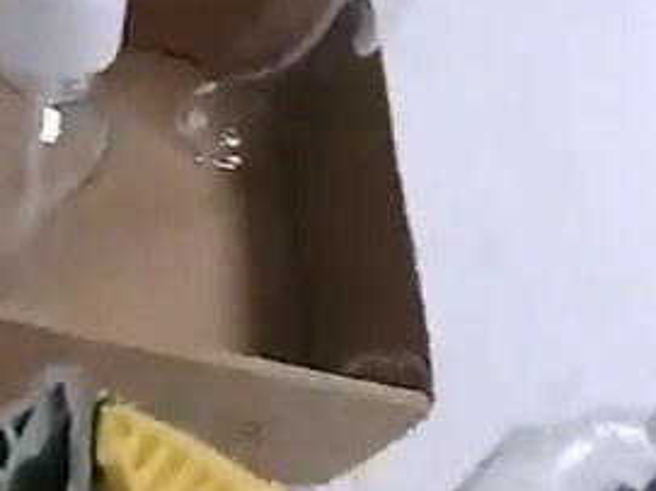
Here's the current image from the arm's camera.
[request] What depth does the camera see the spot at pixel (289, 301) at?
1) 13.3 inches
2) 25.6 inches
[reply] 1
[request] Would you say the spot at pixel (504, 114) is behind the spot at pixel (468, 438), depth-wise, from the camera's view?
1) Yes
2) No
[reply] 1
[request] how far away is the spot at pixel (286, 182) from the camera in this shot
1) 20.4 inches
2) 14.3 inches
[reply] 2
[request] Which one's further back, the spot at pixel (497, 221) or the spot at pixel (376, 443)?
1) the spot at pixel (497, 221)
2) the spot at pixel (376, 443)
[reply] 1
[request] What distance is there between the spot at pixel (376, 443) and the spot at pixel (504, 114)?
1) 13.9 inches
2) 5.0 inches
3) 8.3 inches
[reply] 3
